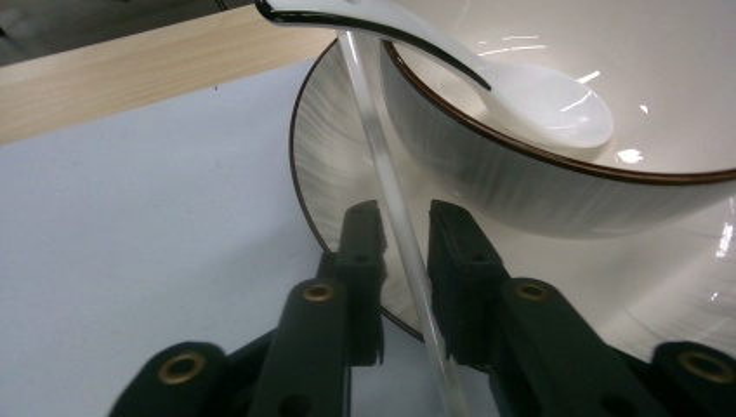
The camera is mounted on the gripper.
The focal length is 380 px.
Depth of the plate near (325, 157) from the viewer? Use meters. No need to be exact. 0.15 m
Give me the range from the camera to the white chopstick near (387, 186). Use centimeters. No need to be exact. 11 cm
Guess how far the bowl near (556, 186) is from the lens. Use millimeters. 82 mm
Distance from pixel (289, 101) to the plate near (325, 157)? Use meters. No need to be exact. 0.06 m
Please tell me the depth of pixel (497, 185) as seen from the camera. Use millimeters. 91 mm
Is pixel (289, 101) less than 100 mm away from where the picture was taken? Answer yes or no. no
